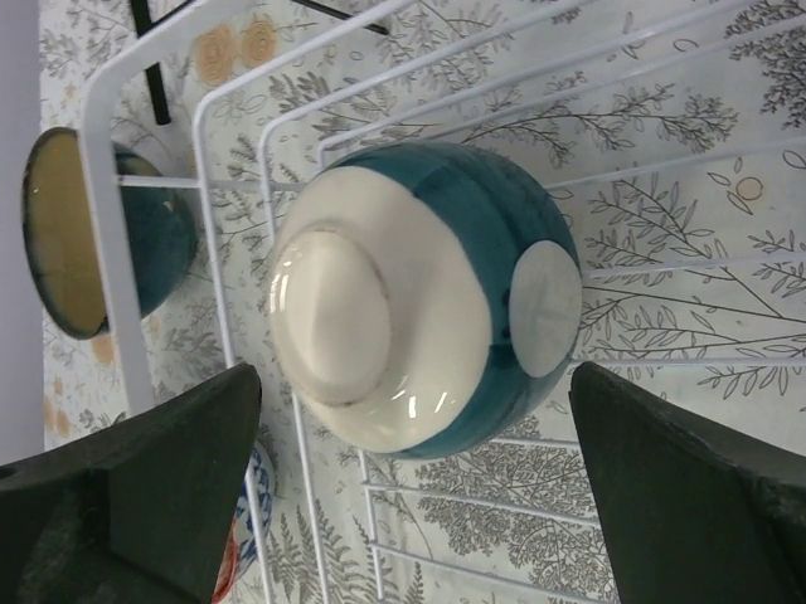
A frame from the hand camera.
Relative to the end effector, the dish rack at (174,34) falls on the left.
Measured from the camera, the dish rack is sixteen centimetres away.
